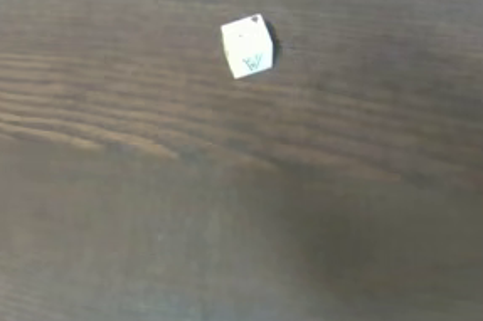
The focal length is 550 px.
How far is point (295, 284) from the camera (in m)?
0.368
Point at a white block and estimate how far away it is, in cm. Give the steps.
Pixel: (246, 36)
Endpoints: (240, 21), (256, 71)
Size in the image = √((256 - 240)² + (71 - 21)²) = 52 px
Physical size ≈ 3.8 cm
Distance from the camera = focal length × physical size / size in the image = 550 × 3.8 / 52 = 40.2 cm
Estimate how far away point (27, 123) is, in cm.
44.3
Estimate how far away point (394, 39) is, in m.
0.411
